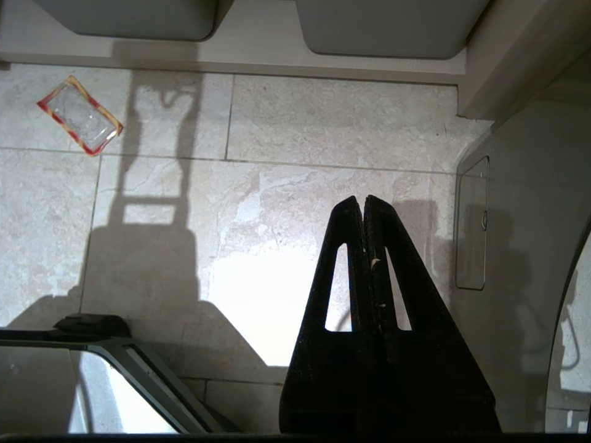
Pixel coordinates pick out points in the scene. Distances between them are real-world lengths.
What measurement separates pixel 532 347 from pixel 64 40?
0.728m

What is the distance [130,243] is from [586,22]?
62.3cm

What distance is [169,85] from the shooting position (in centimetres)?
63.8

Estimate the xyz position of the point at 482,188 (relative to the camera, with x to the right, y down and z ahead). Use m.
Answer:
(0.220, -0.039, 0.452)

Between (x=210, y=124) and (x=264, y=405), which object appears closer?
(x=264, y=405)

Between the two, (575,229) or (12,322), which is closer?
(575,229)

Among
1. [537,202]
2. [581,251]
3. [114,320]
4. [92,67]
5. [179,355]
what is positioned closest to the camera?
[581,251]

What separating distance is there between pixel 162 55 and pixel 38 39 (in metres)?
0.192

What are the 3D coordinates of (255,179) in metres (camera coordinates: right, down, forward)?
(-0.060, -0.064, 0.608)

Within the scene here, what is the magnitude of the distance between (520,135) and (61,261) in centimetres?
63.6

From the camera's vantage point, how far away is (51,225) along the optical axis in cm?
63.2

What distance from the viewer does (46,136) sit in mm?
650

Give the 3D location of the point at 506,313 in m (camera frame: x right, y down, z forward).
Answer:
(0.201, 0.088, 0.363)

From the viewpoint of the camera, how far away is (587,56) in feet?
0.877

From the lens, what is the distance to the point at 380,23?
484mm

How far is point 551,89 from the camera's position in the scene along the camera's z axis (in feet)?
1.030

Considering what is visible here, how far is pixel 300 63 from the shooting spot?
58.3 cm

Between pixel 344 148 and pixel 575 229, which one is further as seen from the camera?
pixel 344 148

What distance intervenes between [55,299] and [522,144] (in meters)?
0.652

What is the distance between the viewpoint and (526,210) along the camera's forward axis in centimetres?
33.6

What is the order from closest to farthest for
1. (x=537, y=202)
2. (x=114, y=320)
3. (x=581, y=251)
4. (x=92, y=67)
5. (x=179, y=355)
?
(x=581, y=251) < (x=537, y=202) < (x=114, y=320) < (x=179, y=355) < (x=92, y=67)

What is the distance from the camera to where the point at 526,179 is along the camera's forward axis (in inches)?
13.42

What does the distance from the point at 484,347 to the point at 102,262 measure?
53.6 cm
